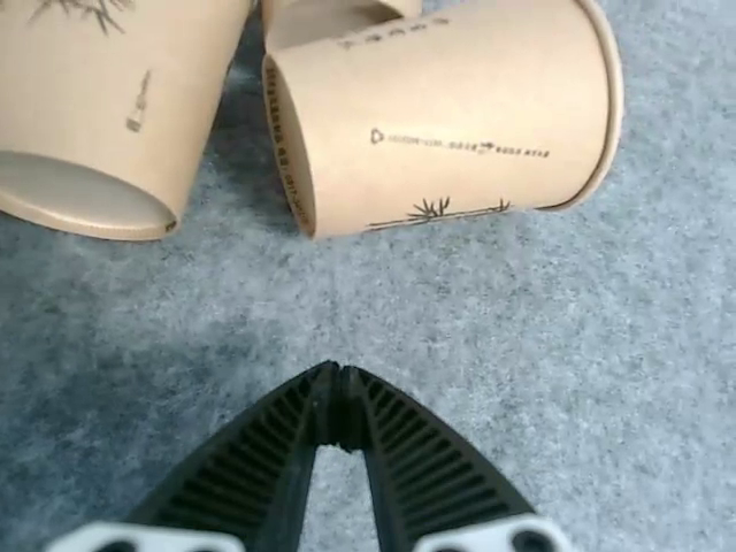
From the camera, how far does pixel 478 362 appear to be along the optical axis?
176 mm

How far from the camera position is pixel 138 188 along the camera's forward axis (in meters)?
0.13

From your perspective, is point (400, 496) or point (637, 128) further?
point (637, 128)

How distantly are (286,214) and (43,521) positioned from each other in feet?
0.37

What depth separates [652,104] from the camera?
243 mm

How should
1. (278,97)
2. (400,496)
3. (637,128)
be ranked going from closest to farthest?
(400,496) < (278,97) < (637,128)

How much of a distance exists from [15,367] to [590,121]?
6.86 inches

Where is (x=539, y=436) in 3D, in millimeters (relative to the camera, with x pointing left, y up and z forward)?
(-52, -53, 171)

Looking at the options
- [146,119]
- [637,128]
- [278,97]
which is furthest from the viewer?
[637,128]

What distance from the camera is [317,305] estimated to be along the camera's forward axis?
17.1cm

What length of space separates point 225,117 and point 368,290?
83 millimetres

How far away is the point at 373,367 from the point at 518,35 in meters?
0.10

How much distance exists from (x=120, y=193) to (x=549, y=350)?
147 millimetres

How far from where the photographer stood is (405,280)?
0.18 m

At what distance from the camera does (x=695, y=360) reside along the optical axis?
0.20 metres

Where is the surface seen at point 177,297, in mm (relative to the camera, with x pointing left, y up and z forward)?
(64, -6, 162)

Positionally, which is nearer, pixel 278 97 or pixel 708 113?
pixel 278 97

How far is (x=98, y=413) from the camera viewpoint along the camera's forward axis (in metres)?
0.15

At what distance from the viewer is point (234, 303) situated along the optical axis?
0.543 feet

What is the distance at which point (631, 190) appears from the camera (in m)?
0.22

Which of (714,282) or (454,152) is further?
(714,282)

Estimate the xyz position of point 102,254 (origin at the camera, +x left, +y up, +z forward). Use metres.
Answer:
(0.087, 0.007, 0.162)

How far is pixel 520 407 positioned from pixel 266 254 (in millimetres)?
99
